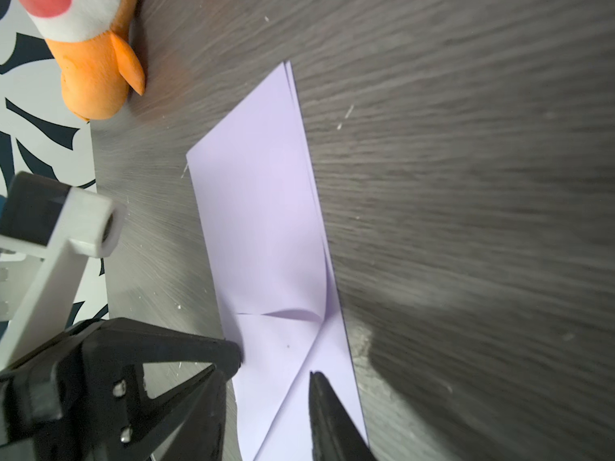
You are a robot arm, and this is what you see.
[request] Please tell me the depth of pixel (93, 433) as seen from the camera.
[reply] 11.1 cm.
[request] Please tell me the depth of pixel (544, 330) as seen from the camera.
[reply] 7.1 cm.
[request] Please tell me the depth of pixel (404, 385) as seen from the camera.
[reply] 9.5 cm.
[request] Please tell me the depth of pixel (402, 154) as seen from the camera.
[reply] 8.7 cm.
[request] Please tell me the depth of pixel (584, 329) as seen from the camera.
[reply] 6.7 cm.
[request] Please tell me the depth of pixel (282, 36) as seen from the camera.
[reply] 11.5 cm.
